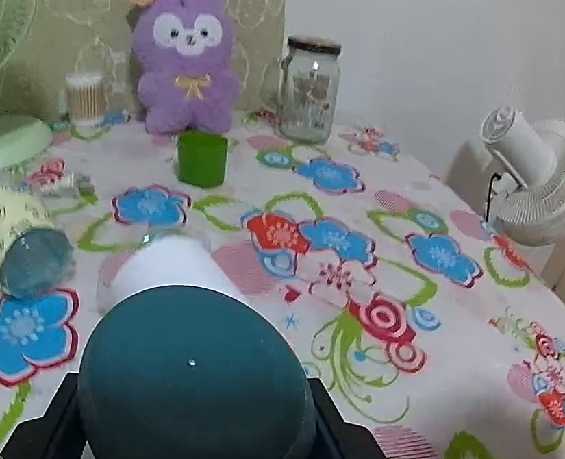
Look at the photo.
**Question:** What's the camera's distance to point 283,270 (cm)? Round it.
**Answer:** 34 centimeters, roughly.

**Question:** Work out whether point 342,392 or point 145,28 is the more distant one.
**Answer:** Point 145,28 sits farther back.

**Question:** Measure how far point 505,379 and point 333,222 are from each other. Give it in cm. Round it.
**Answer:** Straight line: 22 centimeters.

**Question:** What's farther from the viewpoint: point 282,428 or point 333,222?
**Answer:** Looks like point 333,222.

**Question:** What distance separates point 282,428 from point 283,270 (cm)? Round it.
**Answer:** Roughly 25 centimeters in a straight line.

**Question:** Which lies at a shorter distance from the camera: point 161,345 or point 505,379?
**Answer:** Going with point 161,345.

